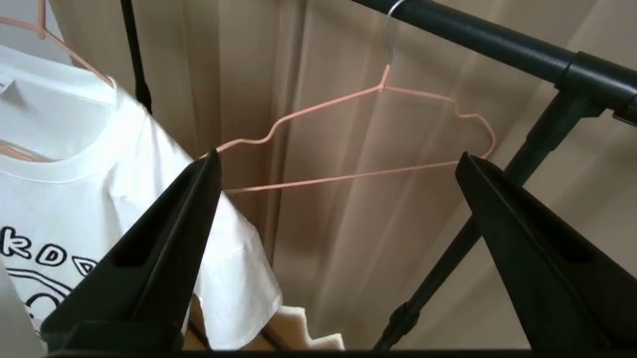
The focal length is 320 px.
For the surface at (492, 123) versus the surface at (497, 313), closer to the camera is the surface at (492, 123).
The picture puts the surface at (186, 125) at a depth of 107.5cm.
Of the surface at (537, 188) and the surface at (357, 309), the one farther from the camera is the surface at (357, 309).
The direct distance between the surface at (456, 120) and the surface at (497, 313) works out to 40.7cm.
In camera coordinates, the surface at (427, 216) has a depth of 65.0cm.
